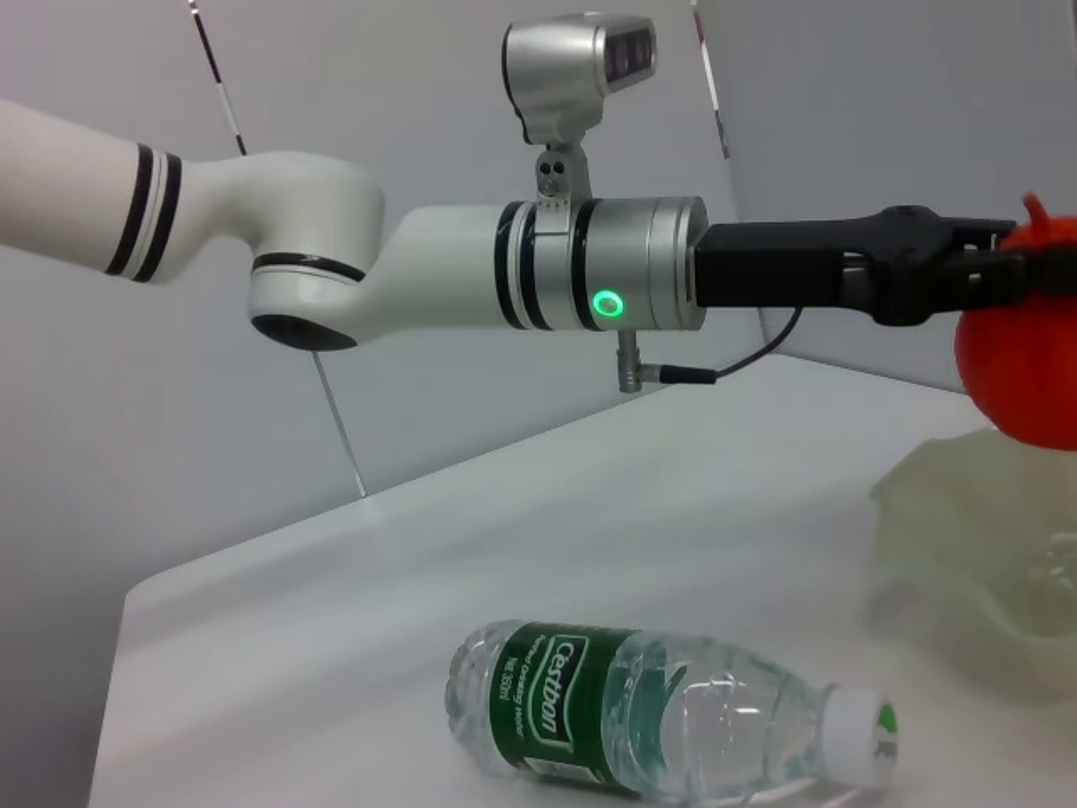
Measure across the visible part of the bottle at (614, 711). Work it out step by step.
True size ~ 18.1 cm
Edge pixels: (445, 696), (895, 737)
Apparent size = sqrt((895 - 445)**2 + (737 - 696)**2) = 452 px
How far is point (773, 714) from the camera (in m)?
0.359
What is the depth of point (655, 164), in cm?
90.4
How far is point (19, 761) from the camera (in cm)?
83.3
